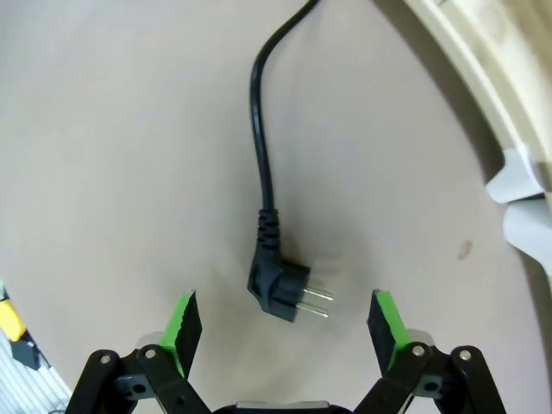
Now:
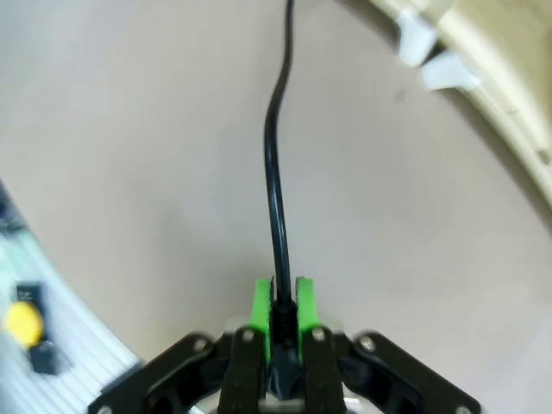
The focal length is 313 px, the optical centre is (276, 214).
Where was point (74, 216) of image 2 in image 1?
[43, 296]
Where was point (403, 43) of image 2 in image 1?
[501, 179]
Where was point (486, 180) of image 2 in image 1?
[511, 355]
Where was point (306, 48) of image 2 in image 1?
[366, 152]
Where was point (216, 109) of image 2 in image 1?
[212, 226]
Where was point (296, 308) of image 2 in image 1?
on the gripper
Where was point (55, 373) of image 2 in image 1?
[35, 367]
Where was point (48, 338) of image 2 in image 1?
[28, 339]
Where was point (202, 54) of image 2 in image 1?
[209, 128]
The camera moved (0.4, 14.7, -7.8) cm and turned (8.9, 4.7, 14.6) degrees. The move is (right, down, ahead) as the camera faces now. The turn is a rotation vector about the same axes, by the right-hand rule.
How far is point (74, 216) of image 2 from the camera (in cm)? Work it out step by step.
Same point in image 1: (43, 296)
Lens distortion: too large to triangulate
Depth ~ 25.1 cm
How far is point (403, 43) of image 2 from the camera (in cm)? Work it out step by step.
Same point in image 1: (501, 179)
Lens distortion: too large to triangulate
Depth ~ 27.7 cm
